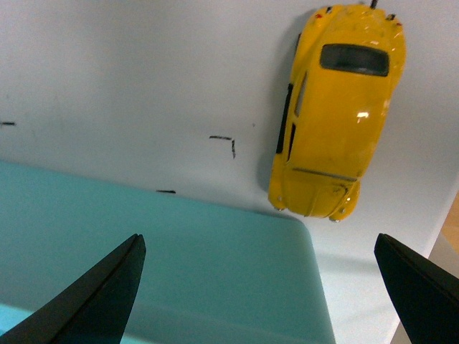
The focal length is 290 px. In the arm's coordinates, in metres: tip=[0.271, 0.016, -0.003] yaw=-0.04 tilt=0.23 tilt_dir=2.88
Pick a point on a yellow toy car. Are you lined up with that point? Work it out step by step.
Yellow toy car: at (349, 56)
Going straight down, the gripper lands at: (269, 170)
Offset right in the image ≈ 0.026 m
Offset up in the image ≈ 0.057 m
Image right, in the arm's axes = (cos(yaw), sin(yaw)) = (cos(-0.04), sin(-0.04)) = (0.999, -0.040)
Image up, in the arm's axes = (-sin(yaw), cos(yaw)) = (0.040, 0.999)
Move = offset right × image right + offset up × image up = 0.026 × (0.999, -0.040) + 0.057 × (0.040, 0.999) = (0.028, 0.056) m
Target = tip + move = (0.271, 0.016) + (0.028, 0.056) = (0.299, 0.072) m
Distance to move = √(0.028² + 0.056²) = 0.063 m
Lined up (within 0.02 m)? 0.063 ≥ 0.02, so no
